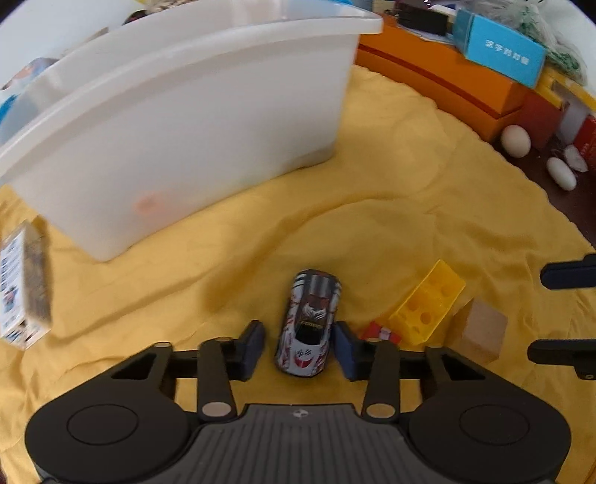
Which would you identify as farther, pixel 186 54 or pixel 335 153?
pixel 335 153

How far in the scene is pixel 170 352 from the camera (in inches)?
3.60

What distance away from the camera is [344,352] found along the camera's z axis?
4.66 inches

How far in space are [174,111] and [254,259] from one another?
10.5cm

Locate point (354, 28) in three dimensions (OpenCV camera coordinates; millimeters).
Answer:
(34, -143, 120)

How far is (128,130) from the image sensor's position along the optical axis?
11.8 centimetres

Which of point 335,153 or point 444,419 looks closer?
point 444,419

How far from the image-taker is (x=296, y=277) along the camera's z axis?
16.5 cm

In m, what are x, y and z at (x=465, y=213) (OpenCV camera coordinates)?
(0.138, -0.041, 0.198)

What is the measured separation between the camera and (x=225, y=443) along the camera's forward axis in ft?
0.15

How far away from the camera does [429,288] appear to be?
152mm

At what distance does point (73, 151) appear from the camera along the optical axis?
10.4 centimetres

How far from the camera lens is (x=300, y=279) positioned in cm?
16.2

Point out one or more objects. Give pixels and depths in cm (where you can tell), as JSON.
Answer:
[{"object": "small printed box", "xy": [25, 287]}, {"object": "yellow brick", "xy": [428, 303], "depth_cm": 14.9}, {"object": "small red toy", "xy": [379, 332]}, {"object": "wooden cube", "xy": [483, 332], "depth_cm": 13.0}, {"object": "toy car", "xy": [309, 321], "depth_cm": 14.7}, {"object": "blue box", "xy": [503, 48]}]

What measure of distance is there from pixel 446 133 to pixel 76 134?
1.053 feet

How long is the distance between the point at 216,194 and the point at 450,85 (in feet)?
1.02

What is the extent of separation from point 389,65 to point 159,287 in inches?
15.95
